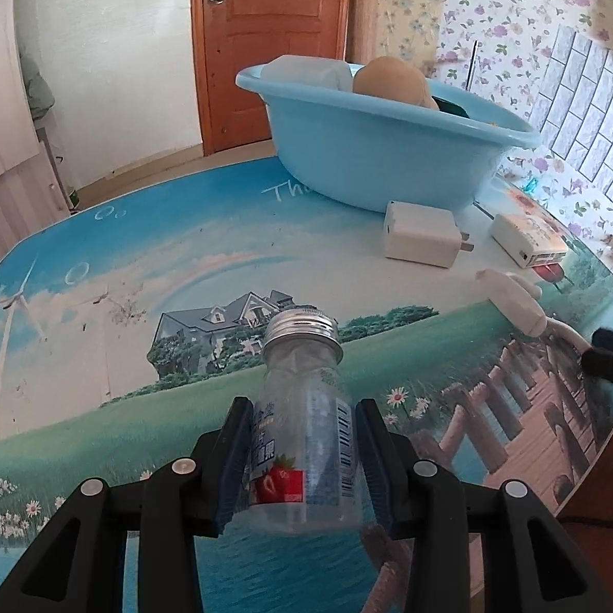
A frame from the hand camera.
Query: Does the bottle @ (x=304, y=453) fit in 5 centimeters of space side to side?
[A] Yes [B] No
Result: [A]
Query: Could you check which is nearer to the camera, the white charger @ (x=419, y=234) or the tan plush toy?
[A] the tan plush toy [B] the white charger
Result: [A]
